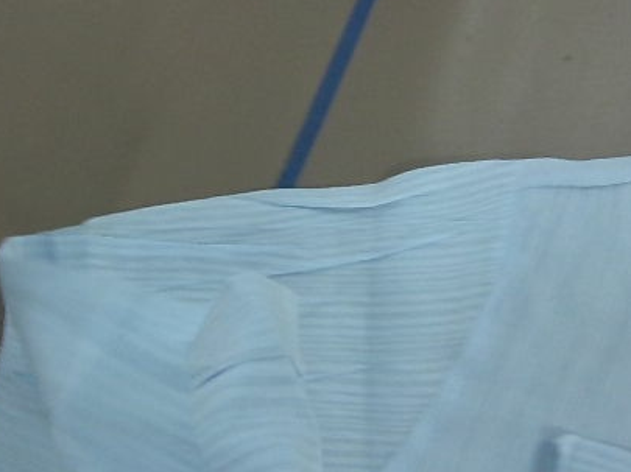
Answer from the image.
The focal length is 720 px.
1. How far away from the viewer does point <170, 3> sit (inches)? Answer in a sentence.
From the lens, point <170, 3> is about 14.5 inches away.
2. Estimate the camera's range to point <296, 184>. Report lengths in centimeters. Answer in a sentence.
The camera is separated from point <296, 184> by 36.1 centimeters.
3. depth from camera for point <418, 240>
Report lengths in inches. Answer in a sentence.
The camera is separated from point <418, 240> by 14.4 inches.
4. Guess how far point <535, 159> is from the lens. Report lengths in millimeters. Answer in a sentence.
The depth of point <535, 159> is 385 millimeters.
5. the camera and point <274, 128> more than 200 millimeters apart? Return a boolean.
True
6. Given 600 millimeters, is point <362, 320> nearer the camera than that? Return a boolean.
True
